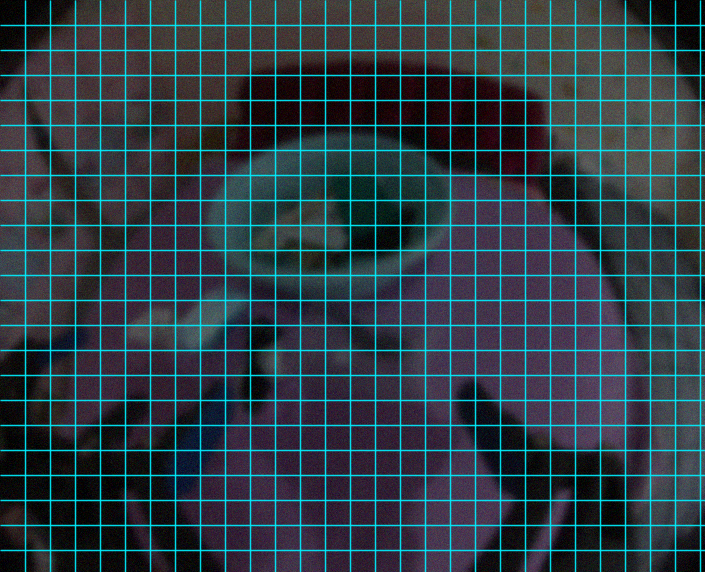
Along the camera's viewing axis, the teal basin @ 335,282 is 20 centimetres out.
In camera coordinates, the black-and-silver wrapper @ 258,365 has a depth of 23 centimetres.
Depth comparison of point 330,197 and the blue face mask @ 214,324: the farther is point 330,197.
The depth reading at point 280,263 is 33 centimetres.
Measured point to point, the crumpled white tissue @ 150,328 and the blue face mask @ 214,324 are 8 centimetres apart.
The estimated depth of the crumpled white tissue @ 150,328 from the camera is 24 centimetres.
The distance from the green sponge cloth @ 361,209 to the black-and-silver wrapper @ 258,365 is 19 centimetres.
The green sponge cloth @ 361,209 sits 28 centimetres from the camera.
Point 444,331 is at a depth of 27 centimetres.
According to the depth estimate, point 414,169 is 30 centimetres from the camera.
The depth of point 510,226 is 34 centimetres.
